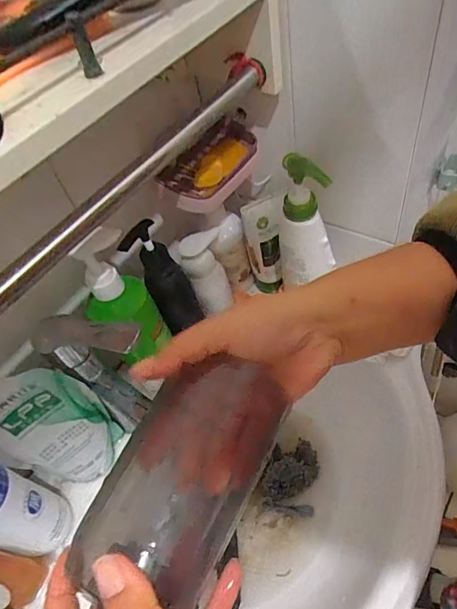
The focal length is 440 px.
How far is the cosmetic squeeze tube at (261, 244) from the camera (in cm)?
57.9
